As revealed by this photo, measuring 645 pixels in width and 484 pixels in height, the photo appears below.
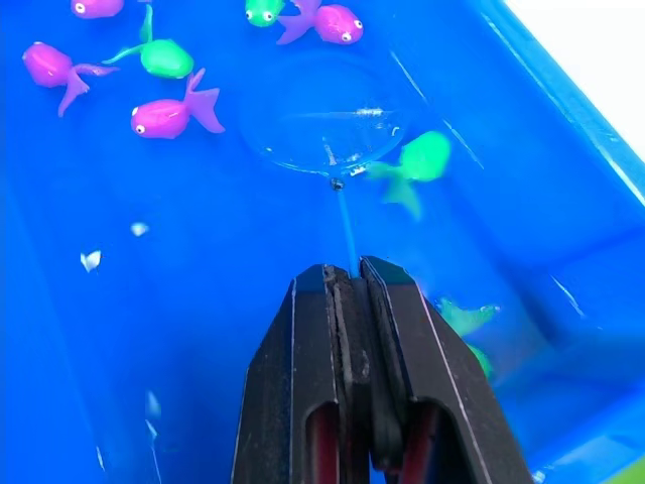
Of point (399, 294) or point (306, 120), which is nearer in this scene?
point (399, 294)

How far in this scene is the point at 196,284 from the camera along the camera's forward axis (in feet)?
0.50

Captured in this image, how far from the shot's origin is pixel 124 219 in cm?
16.5

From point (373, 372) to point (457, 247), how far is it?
103mm

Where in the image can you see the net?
(325, 123)

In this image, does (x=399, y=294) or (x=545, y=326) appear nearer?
(x=399, y=294)

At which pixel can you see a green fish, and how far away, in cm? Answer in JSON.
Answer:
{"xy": [415, 161], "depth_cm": 16.5}

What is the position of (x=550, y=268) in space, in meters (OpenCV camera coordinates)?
(0.084, 0.011, 0.145)

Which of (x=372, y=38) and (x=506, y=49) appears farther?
(x=372, y=38)

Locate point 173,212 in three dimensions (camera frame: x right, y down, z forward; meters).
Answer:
(-0.062, -0.011, 0.164)

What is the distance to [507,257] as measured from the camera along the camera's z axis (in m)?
0.15

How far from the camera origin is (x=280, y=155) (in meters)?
0.17

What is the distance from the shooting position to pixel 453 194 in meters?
0.16

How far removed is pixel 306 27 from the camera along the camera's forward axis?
0.628ft

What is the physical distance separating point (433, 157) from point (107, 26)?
168 mm

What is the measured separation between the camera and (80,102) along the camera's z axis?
182 millimetres

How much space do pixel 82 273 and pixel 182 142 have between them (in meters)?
0.07

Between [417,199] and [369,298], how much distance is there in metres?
0.09

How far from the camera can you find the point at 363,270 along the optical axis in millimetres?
88
